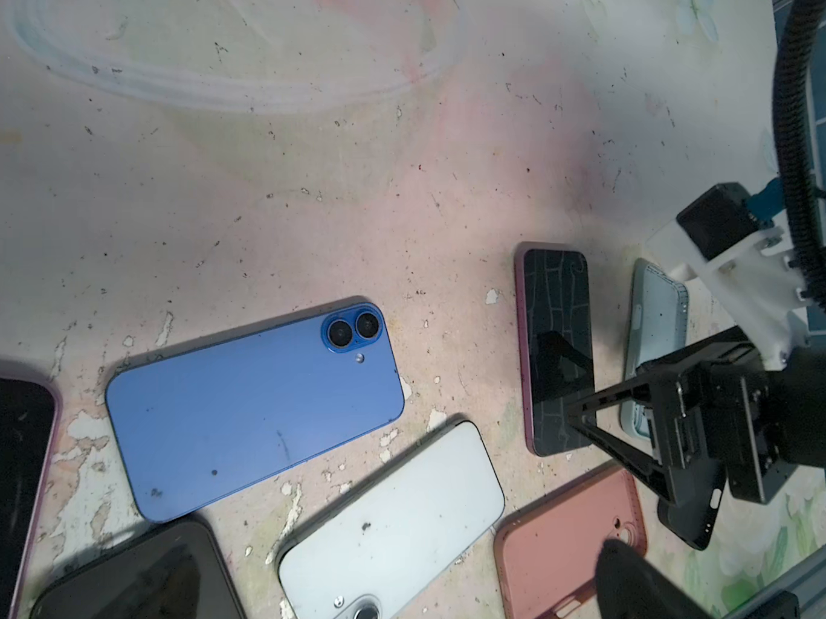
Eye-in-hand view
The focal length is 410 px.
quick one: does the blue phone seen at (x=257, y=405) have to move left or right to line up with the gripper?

Right.

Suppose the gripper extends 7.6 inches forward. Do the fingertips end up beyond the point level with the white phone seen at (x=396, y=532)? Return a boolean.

True

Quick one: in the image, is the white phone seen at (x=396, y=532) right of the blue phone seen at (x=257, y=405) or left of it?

Right.

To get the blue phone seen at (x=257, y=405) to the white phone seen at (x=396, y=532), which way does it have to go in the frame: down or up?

Down.

